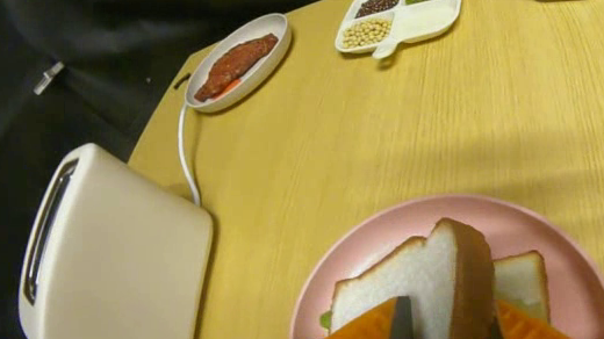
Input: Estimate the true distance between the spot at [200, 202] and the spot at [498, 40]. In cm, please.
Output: 38.8
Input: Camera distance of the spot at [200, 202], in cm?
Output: 44.8
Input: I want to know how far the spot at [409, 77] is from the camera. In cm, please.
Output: 36.0
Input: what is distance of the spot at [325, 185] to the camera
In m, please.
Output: 0.345
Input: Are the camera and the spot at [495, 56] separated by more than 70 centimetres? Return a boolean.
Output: false
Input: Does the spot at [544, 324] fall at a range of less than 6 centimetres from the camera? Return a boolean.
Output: false
